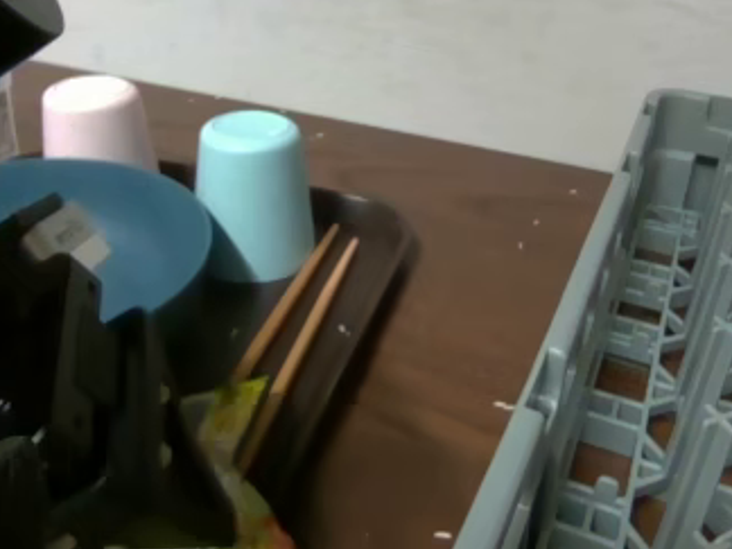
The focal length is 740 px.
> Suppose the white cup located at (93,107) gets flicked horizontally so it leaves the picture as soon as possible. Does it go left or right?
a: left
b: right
a
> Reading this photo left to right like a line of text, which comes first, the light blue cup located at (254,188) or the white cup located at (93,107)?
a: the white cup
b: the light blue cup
a
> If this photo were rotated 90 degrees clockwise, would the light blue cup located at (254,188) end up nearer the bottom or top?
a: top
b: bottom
a
